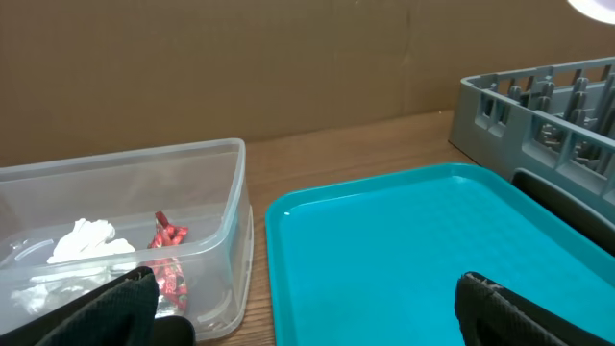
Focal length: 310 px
1. For alignment with the teal tray near <377, 239>, would you move the gripper left or right?
right
2. Ignoring left-right and up-down, how far ahead of the fingers along the gripper's axis is the teal tray near <377, 239> in inches?
8.1 inches
